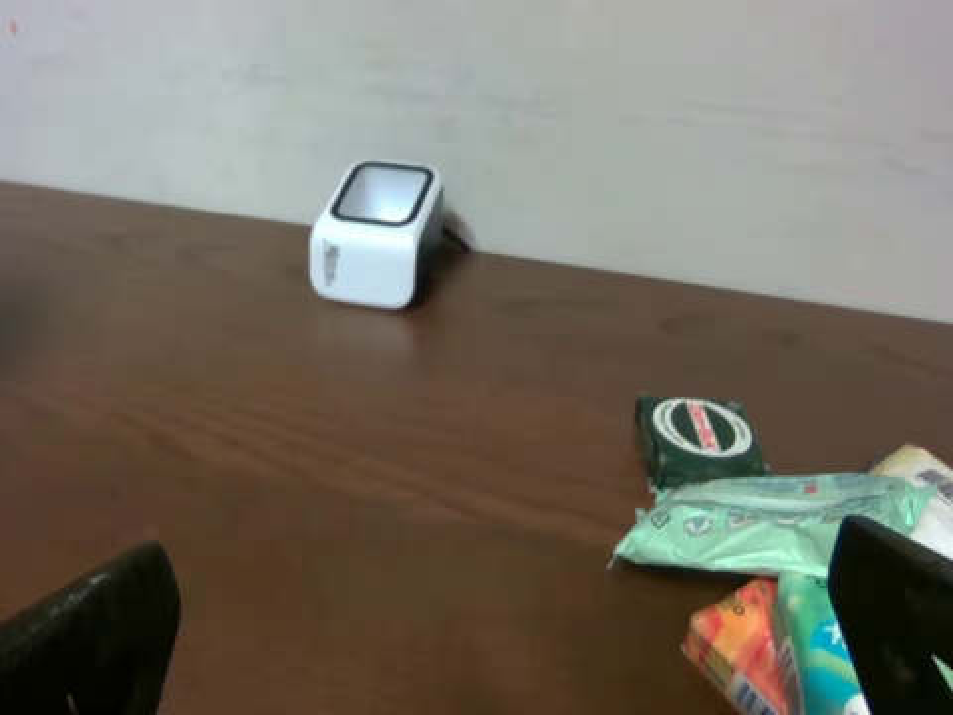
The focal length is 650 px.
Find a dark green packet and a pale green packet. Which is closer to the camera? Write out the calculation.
Dark green packet: at (697, 439), depth: about 35.7 cm
Pale green packet: at (751, 525), depth: about 27.5 cm
Depths: 27.5 < 35.7
Answer: pale green packet
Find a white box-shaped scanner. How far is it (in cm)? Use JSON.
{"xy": [380, 225], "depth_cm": 49.7}
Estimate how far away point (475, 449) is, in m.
0.377
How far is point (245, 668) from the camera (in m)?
0.255
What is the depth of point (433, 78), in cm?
56.1
